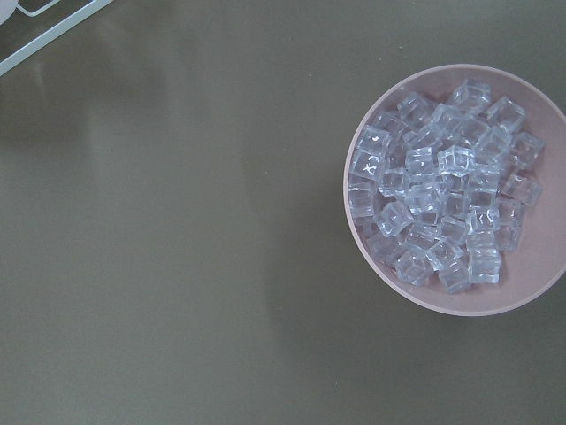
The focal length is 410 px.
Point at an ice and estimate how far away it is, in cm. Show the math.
Location: (522, 188)
Edges: (506, 181), (538, 196)
Apparent size = √((538 − 506)² + (196 − 181)²) = 35 px
Physical size ≈ 3.2 cm
Distance from the camera = focal length × physical size ÷ apparent size = 410 × 3.2 ÷ 35 = 37.5 cm
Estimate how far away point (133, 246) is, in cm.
40.8
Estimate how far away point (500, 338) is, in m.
0.41
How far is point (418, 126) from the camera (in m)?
0.35
